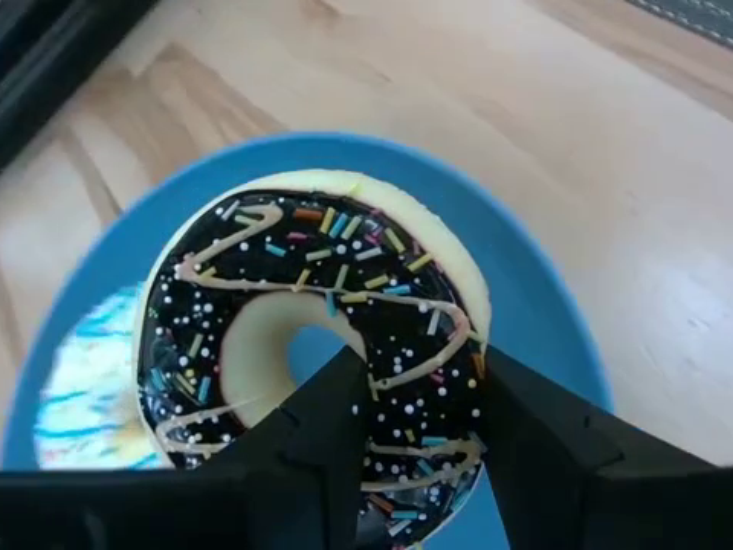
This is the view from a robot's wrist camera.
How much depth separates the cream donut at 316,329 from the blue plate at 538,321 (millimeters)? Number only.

25

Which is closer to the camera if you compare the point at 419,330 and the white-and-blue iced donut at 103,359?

point at 419,330

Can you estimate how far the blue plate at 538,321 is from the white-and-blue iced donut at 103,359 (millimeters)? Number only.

134

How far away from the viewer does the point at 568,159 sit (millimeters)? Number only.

160

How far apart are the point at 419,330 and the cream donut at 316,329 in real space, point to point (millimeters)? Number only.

24

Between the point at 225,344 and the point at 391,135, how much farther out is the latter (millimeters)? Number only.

90

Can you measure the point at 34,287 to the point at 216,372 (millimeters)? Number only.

195

